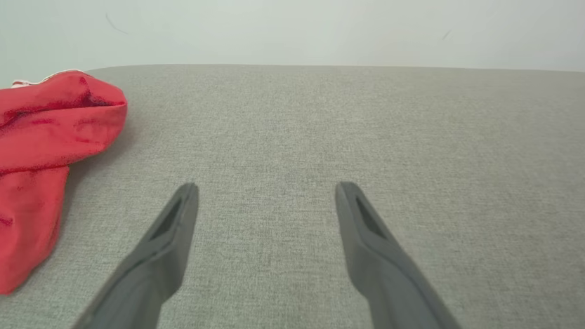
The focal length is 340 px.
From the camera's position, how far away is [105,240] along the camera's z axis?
0.670 feet

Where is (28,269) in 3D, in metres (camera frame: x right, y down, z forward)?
(-0.152, 0.061, 0.178)

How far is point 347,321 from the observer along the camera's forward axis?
0.573 feet

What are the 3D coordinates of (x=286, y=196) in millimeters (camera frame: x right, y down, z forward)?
(-4, 22, 236)

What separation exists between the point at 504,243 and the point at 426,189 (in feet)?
0.19

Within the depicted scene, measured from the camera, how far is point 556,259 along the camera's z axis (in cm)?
20.7

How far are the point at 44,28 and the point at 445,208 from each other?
740 mm

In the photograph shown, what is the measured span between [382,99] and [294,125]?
0.11 metres

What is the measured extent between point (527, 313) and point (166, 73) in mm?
426

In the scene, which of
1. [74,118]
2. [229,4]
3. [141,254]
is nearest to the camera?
[141,254]

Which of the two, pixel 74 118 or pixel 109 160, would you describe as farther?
pixel 109 160

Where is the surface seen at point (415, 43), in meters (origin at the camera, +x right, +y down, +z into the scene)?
(0.218, -0.216, 0.638)

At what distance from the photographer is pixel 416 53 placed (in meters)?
0.65

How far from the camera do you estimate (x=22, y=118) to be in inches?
9.00

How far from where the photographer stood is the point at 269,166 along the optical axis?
261 mm

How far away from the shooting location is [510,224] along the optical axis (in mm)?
225

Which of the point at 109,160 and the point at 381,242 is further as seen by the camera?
the point at 109,160

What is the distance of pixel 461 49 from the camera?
2.117 ft

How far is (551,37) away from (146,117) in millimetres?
695

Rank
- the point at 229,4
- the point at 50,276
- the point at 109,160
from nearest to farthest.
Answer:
the point at 50,276 < the point at 109,160 < the point at 229,4

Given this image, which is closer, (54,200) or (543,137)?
(54,200)

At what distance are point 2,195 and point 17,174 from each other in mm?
21

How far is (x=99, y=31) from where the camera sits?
2.022 feet
